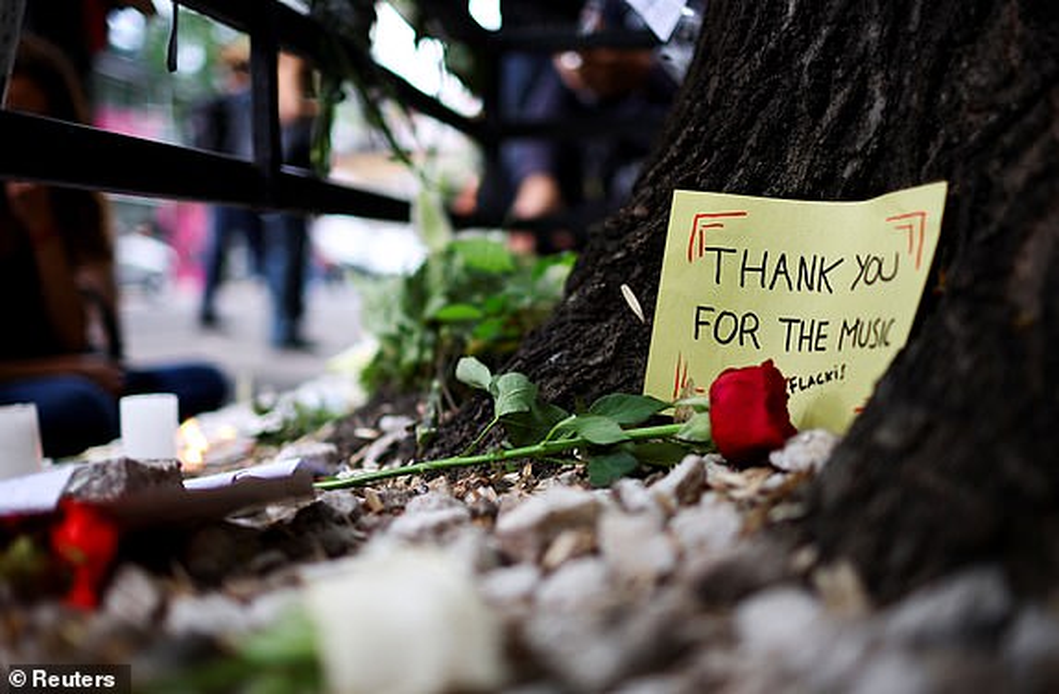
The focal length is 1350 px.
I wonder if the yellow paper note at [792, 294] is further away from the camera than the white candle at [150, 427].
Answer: No
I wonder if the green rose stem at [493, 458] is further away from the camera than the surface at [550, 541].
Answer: Yes
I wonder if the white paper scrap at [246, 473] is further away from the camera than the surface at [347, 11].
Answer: No
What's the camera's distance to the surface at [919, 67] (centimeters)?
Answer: Roughly 97.0 cm from the viewpoint.
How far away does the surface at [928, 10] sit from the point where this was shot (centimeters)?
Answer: The surface at [928, 10] sits about 96.8 cm away.
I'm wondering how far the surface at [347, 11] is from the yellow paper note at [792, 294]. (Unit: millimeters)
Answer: Looks like 717 mm.
